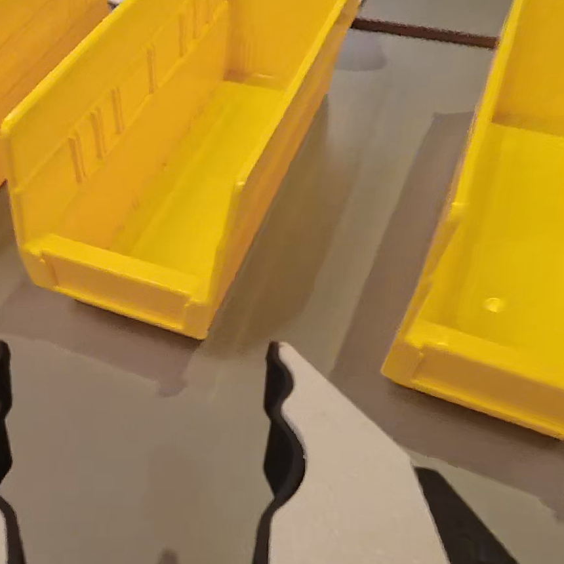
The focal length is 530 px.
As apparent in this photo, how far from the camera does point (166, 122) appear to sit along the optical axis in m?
0.368

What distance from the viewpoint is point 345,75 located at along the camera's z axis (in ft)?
1.598

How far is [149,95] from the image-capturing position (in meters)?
0.335

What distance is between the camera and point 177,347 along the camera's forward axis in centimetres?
27.4

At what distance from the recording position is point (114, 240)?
0.319 meters

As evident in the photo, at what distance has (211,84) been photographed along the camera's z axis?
44.0 cm

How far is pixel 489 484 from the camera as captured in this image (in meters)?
0.250
